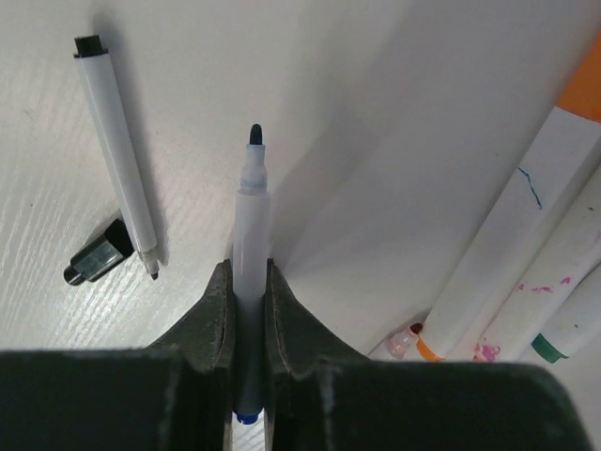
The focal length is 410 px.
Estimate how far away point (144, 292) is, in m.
0.17
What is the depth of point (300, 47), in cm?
10.9
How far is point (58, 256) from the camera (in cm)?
16.7
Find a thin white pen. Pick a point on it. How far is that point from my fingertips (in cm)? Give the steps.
Where the fingertips would meet: pixel (251, 271), depth ≈ 14.9 cm
Thin white pen: pixel (93, 61), depth ≈ 11.3 cm
Ahead = object depth - fingertip depth = 11.3 - 14.9 = -3.6 cm
Right of the fingertips ≈ -4.4 cm
Down from the fingertips ≈ -6.3 cm
Total distance = sqrt(ahead^2 + right^2 + down^2) = sqrt((-3.6)^2 + (-4.4)^2 + (-6.3)^2) = 8.5 cm
